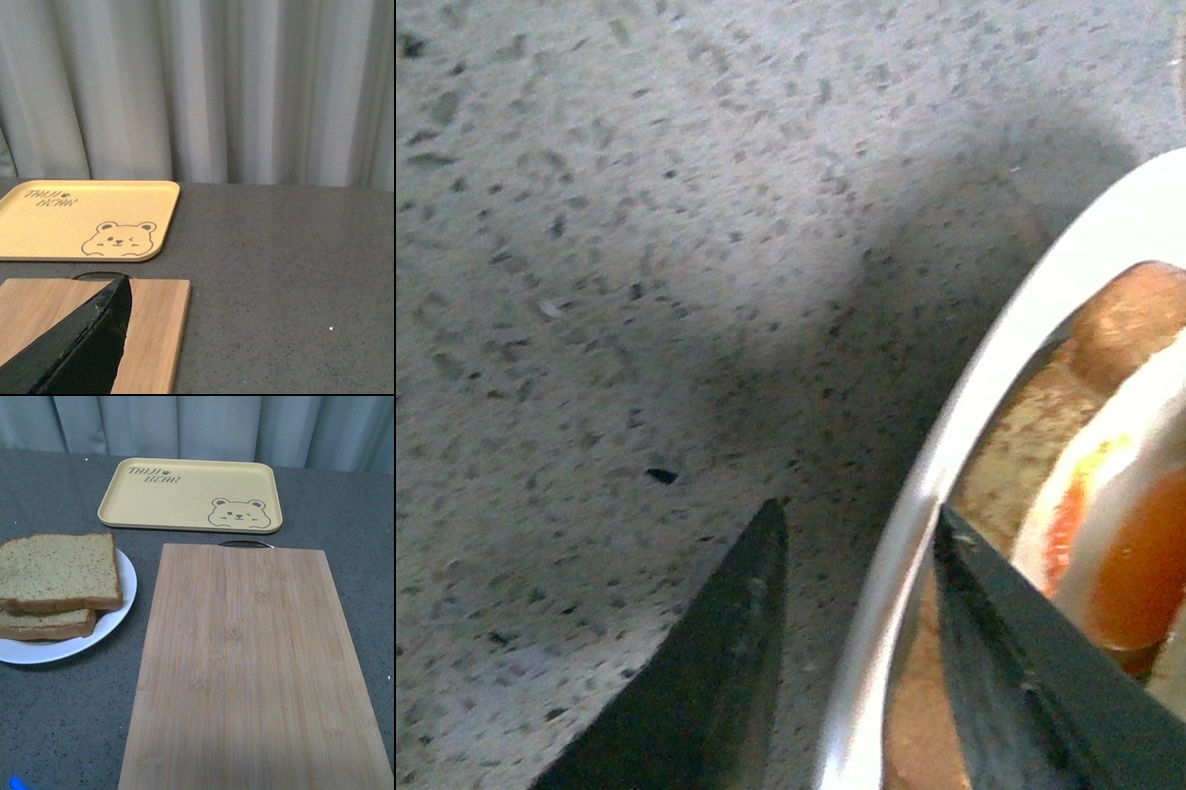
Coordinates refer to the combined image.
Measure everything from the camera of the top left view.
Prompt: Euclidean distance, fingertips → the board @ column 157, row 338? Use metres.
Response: 0.346

